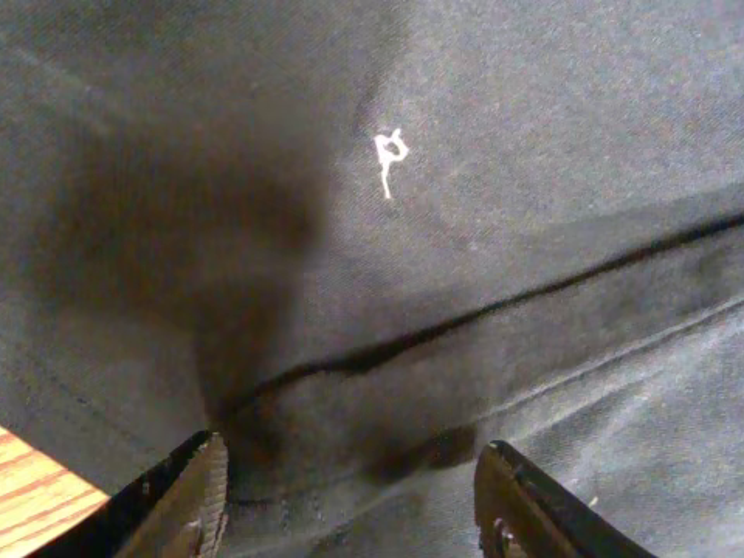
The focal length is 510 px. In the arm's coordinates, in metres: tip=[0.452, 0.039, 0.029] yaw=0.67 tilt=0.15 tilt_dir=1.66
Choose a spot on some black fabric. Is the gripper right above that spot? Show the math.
Black fabric: pixel (148, 270)
Spot straight below the gripper: (341, 378)
Gap right in the picture ≈ -0.044 m
Gap up in the picture ≈ 0.028 m
Picture right, in the arm's axes = (cos(yaw), sin(yaw)) = (cos(0.67), sin(0.67)) = (0.784, 0.621)
Picture up, in the arm's axes = (-sin(yaw), cos(yaw)) = (-0.621, 0.784)
Move = gap right · picture right + gap up · picture up = -0.044 · (0.784, 0.621) + 0.028 · (-0.621, 0.784) = (-0.052, -0.005) m
Target = tip + move = (0.452, 0.039) + (-0.052, -0.005) = (0.400, 0.034) m
Distance to move = √((-0.052)² + (-0.005)²) = 0.052 m
Lined up (within 0.02 m)? 0.052 ≥ 0.02, so no
